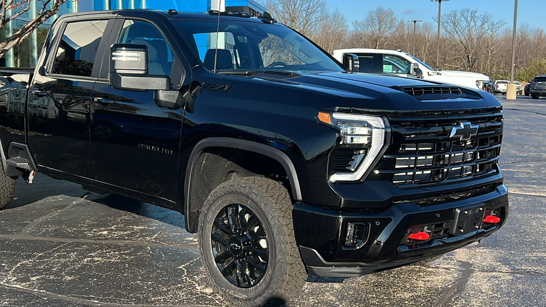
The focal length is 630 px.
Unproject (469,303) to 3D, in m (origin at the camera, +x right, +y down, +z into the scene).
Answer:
(1.30, 0.99, 4.33)

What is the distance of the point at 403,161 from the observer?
3.64m

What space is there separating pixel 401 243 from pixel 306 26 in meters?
41.1

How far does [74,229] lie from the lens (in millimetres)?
5911

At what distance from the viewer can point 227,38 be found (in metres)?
4.87

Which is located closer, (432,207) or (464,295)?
(432,207)

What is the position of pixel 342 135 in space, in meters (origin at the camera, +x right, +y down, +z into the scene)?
(0.37, -0.10, 3.48)

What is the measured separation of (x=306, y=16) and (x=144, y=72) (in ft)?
133

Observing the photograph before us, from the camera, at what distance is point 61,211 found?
6603 mm

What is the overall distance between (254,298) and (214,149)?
98 centimetres

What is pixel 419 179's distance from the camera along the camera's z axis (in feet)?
12.3

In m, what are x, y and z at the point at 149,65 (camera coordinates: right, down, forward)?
(-0.93, -0.66, 4.70)

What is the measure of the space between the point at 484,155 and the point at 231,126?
5.45 ft

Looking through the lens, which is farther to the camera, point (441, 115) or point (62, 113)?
point (62, 113)

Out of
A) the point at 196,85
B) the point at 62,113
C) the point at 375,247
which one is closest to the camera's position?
the point at 375,247

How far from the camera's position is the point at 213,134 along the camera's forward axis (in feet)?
13.2

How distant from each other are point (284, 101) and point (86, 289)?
1.93m

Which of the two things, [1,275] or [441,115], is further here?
[1,275]

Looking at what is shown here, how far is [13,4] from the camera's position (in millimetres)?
13323

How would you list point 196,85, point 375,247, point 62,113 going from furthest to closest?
point 62,113 > point 196,85 > point 375,247

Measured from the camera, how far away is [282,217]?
3721 millimetres

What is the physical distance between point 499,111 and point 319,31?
1948 inches

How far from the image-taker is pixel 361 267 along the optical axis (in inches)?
142
